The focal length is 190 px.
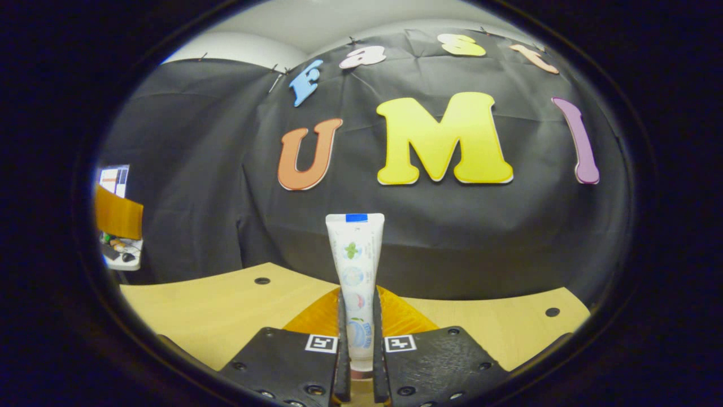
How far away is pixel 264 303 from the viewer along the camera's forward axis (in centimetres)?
32.8

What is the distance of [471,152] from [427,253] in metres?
0.312

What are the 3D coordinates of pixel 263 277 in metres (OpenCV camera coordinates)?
(-0.319, 0.250, 0.481)

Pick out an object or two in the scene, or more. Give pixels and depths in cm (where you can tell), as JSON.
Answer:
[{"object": "pale wooden tabletop", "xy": [214, 311]}, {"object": "black cloth wall", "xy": [186, 170]}, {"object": "upright white plastic toothpaste tube", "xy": [356, 266], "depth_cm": 12.6}]

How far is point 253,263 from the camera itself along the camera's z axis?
0.793 metres

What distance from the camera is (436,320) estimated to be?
0.296 meters

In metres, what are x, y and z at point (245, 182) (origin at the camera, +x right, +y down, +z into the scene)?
(-0.610, -0.154, 0.797)

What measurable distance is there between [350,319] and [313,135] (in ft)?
2.313

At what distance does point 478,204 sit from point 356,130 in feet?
1.489

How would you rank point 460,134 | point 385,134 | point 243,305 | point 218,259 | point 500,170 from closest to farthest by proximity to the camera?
point 243,305, point 500,170, point 460,134, point 385,134, point 218,259

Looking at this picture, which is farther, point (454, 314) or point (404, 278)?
point (404, 278)

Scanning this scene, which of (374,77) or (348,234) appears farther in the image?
(374,77)

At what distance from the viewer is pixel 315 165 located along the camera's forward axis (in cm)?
62.2

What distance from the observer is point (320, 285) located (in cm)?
47.9

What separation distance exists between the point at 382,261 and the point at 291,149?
2.032 ft

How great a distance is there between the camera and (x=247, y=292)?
364mm

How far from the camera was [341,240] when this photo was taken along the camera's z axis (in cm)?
13.4

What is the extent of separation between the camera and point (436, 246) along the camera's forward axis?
0.414 meters
